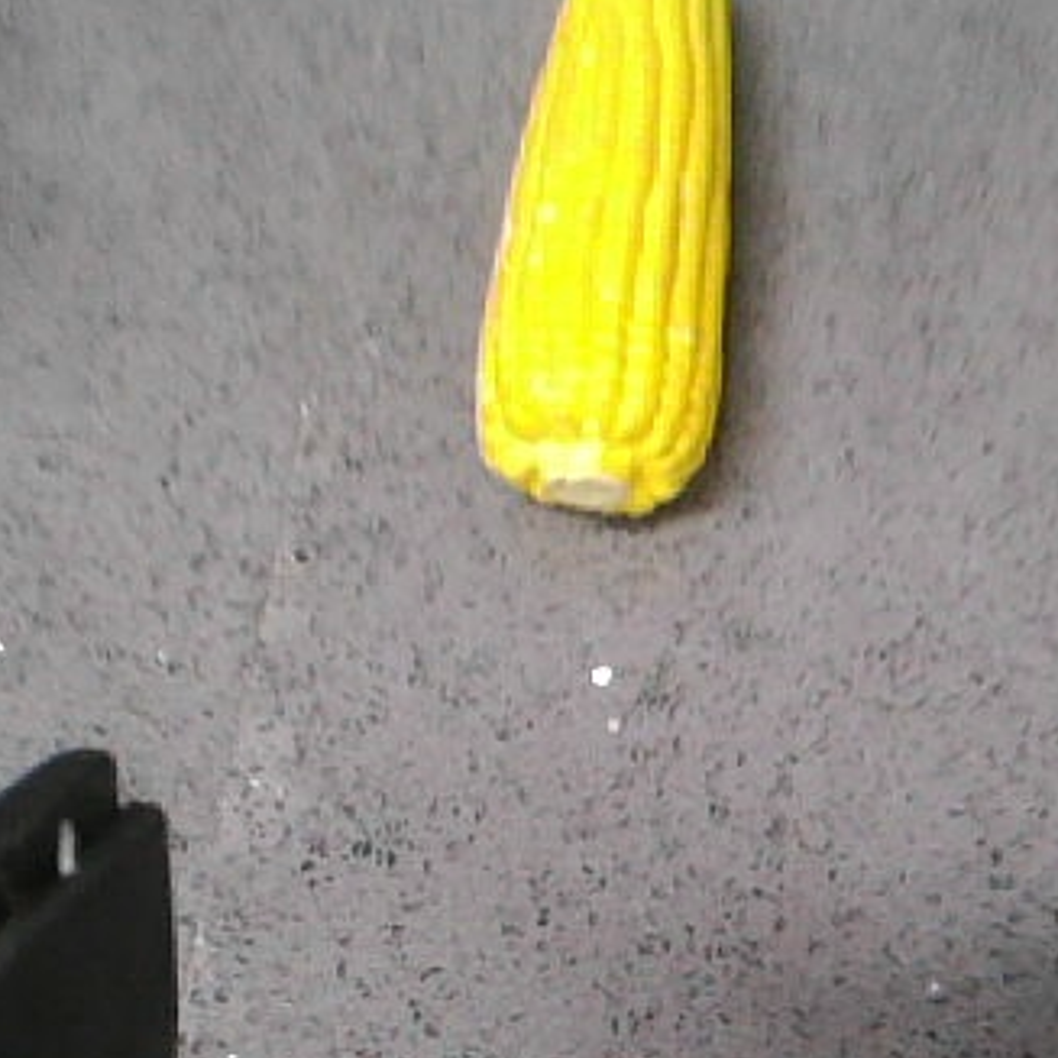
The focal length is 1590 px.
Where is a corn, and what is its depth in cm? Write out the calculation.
Location: (606, 296)
Edge pixels: (513, 180), (729, 207)
Size in the image = √((729 - 513)² + (207 - 180)²) = 218 px
True size ≈ 4.8 cm
Distance from the camera = focal length · true size / size in the image = 1590 · 4.8 / 218 = 35.0 cm
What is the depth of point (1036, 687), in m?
0.324
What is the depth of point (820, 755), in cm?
31.9
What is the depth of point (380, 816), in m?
0.316
